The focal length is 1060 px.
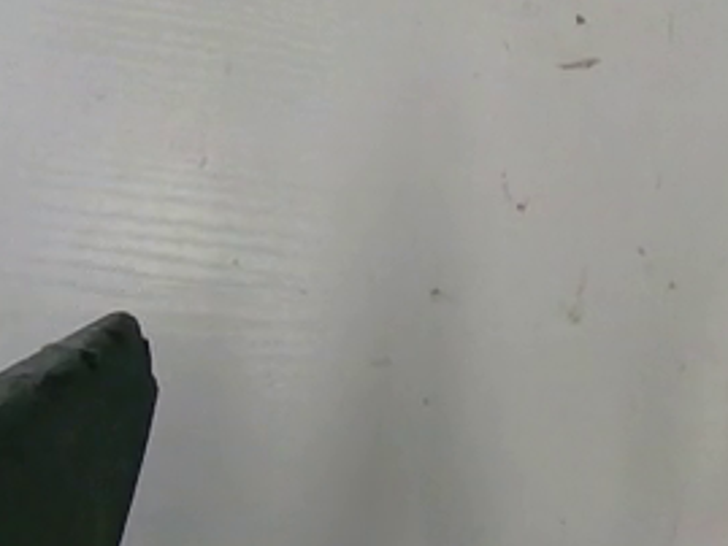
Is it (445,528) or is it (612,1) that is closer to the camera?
(445,528)

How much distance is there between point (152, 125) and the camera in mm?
338

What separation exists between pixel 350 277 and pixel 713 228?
0.442 feet

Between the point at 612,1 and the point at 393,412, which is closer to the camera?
the point at 393,412

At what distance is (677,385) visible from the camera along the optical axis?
36.6cm

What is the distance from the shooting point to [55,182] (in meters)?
0.33

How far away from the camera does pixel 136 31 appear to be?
0.34 meters

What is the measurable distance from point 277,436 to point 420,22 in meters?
0.15

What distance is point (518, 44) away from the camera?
1.193 feet

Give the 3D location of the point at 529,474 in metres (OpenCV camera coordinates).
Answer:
(0.056, 0.067, 0.354)

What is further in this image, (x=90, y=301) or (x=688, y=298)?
(x=688, y=298)

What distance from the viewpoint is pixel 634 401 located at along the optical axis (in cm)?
36.3

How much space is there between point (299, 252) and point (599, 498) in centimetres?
13.2

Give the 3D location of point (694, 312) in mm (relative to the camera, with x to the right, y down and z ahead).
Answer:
(119, 14, 370)

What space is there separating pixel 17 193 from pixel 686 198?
0.23 meters

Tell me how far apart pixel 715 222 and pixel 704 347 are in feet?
0.15

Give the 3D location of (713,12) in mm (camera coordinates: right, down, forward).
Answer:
(131, -98, 380)

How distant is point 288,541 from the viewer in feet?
1.11

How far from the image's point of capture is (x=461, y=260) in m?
0.35

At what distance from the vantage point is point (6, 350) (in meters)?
0.33

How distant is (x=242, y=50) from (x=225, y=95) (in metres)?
0.02
